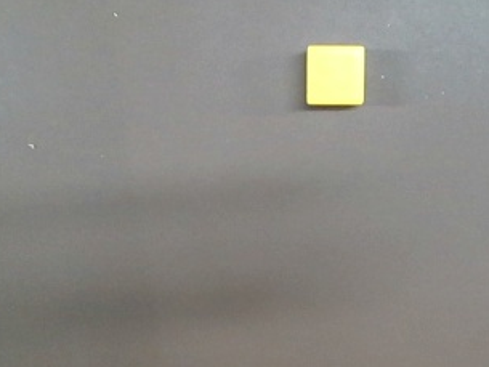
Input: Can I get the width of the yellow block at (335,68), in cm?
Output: approx. 5.0 cm
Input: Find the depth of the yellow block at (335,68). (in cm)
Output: approx. 53.6 cm
